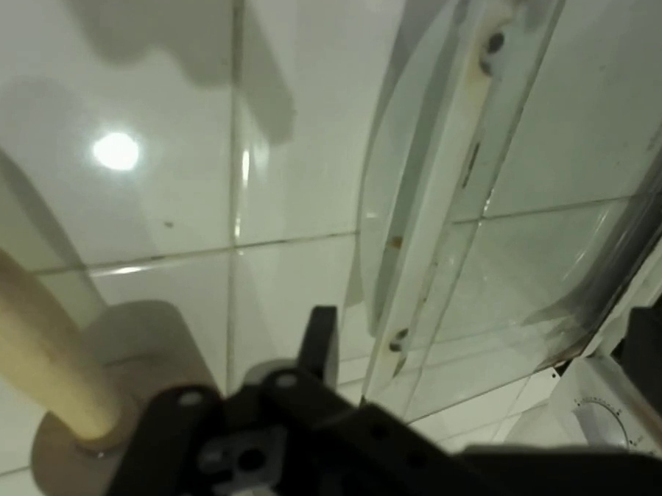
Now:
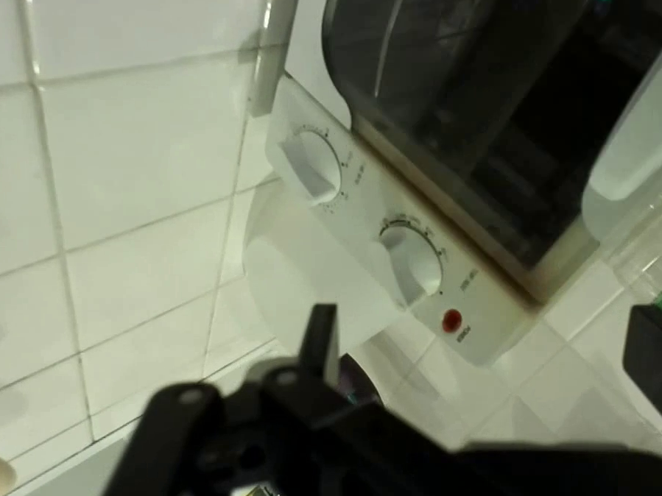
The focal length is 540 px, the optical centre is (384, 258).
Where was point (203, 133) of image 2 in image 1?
[503, 382]
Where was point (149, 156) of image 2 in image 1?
[463, 398]
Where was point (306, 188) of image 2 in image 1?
hidden
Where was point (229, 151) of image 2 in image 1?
[515, 391]
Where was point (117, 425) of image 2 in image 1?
out of view
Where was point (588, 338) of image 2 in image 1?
out of view
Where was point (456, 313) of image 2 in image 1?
out of view
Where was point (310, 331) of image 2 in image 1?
on the gripper
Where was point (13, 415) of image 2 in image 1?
out of view
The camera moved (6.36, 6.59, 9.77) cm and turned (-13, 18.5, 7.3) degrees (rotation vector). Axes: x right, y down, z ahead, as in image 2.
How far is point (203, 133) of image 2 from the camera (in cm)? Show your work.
Match in image 1: (503, 382)
Lens distortion: small
Corrected for the turn = (503, 382) rotated by (13, -18.5, -7.3) degrees = (332, 251)
Parallax in x = 332 - 203 = 129 px
Pixels from centre = 332 - 384 = -52 px
Depth = (focal length * move right - pixels from centre * move ahead) / parallax = (540 * 6.36 - (-52) * 9.77) / 129 = (3434.4 - (-508.04)) / 129 = 3942.44 / 129 = 30.6 cm
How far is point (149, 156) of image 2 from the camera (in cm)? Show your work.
Match in image 1: (463, 398)
Lens distortion: small
Corrected for the turn = (463, 398) rotated by (13, -18.5, -7.3) degrees = (296, 272)
Parallax in x = 296 - 149 = 147 px
Pixels from centre = 296 - 384 = -88 px
Depth = (focal length * move right - pixels from centre * move ahead) / parallax = (540 * 6.36 - (-88) * 9.77) / 147 = (3434.4 - (-859.76)) / 147 = 4294.16 / 147 = 29.2 cm
